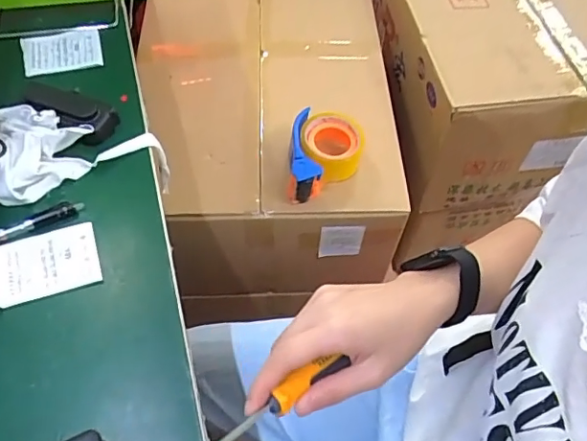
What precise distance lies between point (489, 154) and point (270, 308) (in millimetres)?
478

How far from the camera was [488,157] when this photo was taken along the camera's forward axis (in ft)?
2.973

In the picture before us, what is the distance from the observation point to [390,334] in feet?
1.193

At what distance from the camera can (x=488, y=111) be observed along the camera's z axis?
0.820 meters

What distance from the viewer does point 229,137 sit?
0.818 meters

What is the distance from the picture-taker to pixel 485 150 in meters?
0.891

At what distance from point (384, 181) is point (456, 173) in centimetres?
17.4

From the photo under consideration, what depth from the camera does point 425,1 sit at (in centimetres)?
93.6

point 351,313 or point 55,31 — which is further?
point 55,31

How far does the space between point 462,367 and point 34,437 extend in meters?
0.375

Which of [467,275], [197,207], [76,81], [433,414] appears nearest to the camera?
[467,275]

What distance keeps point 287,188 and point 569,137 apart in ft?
1.646

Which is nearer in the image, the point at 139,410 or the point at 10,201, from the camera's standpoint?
the point at 139,410

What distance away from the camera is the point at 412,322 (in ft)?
1.230

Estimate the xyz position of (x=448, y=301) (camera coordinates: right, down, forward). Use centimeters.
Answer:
(11.3, 5.9, 38.9)

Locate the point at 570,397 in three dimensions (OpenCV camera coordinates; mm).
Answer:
(157, 100, 301)

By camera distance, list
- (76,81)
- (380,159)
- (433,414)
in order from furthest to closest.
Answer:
(380,159)
(76,81)
(433,414)

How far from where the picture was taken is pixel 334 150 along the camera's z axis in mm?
802

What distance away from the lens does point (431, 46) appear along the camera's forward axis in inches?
34.39

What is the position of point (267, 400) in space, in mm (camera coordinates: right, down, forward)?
(-17, 120, 355)

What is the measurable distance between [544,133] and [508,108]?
0.328 ft

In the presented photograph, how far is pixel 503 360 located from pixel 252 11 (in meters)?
0.778

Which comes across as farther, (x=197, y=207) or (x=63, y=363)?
(x=197, y=207)
